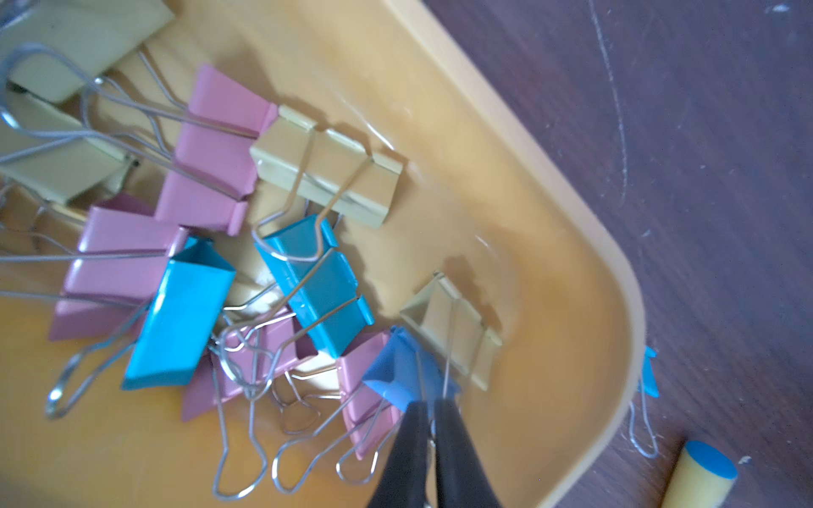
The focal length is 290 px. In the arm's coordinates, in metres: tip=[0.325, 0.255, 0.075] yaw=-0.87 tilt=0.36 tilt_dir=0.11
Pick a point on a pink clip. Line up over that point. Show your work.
Pink clip: at (210, 152)
Going straight down, the gripper lands at: (402, 361)
Gap right in the picture ≈ -0.072 m
Gap up in the picture ≈ 0.083 m
Picture right, in the arm's axes = (cos(yaw), sin(yaw)) = (cos(-0.87), sin(-0.87)) = (0.645, -0.764)
Picture up, in the arm's axes = (-sin(yaw), cos(yaw)) = (0.764, 0.645)
Move = gap right × picture right + gap up × picture up = -0.072 × (0.645, -0.764) + 0.083 × (0.764, 0.645) = (0.017, 0.109) m
New position = tip + move = (0.325, 0.255) + (0.017, 0.109) = (0.342, 0.364) m
Distance to move = √(0.017² + 0.109²) = 0.110 m
Lined up to begin with (within 0.02 m)? 0.110 ≥ 0.02, so no
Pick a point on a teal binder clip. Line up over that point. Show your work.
Teal binder clip: at (199, 276)
Going straight down, the gripper lands at: (402, 361)
Gap right in the picture ≈ -0.078 m
Gap up in the picture ≈ 0.040 m
Picture right, in the arm's axes = (cos(yaw), sin(yaw)) = (cos(-0.87), sin(-0.87)) = (0.645, -0.764)
Picture up, in the arm's axes = (-sin(yaw), cos(yaw)) = (0.764, 0.645)
Move = gap right × picture right + gap up × picture up = -0.078 × (0.645, -0.764) + 0.040 × (0.764, 0.645) = (-0.020, 0.085) m
New position = tip + move = (0.325, 0.255) + (-0.020, 0.085) = (0.305, 0.340) m
Distance to move = √((-0.020)² + 0.085²) = 0.087 m
Lined up to begin with (within 0.02 m)? 0.087 ≥ 0.02, so no
